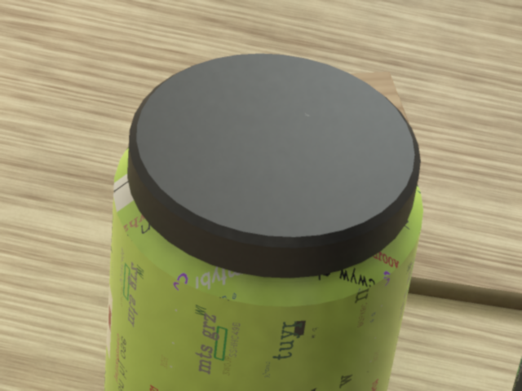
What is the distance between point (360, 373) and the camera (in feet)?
1.627

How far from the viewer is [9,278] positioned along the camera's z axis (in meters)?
0.592

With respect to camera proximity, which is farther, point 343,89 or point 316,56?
point 316,56

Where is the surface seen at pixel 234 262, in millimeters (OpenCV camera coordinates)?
(-7, 17, 457)

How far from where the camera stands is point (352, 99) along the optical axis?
49.5cm

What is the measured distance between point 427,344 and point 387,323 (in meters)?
0.098

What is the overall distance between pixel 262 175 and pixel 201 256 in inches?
1.08

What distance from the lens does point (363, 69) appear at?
692 millimetres

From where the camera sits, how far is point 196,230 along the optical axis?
455 millimetres

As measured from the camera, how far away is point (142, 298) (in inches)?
18.96

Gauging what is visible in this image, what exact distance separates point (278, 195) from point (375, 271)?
0.034 m

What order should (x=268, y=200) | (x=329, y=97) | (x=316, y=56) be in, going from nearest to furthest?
(x=268, y=200) → (x=329, y=97) → (x=316, y=56)

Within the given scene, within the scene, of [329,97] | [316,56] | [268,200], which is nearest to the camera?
[268,200]

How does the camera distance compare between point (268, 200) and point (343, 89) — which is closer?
point (268, 200)

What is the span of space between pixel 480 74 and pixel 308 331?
25.2 centimetres

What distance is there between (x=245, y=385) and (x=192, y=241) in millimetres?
48

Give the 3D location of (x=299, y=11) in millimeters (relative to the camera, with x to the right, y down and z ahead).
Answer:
(16, -74, 716)

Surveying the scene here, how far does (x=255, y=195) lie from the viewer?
1.517 feet

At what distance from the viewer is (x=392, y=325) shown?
497mm

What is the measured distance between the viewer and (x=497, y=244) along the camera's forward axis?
0.625 metres

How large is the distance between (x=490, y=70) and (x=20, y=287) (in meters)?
0.218

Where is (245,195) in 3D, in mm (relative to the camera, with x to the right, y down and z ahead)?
(-4, 0, 462)

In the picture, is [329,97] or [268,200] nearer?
[268,200]
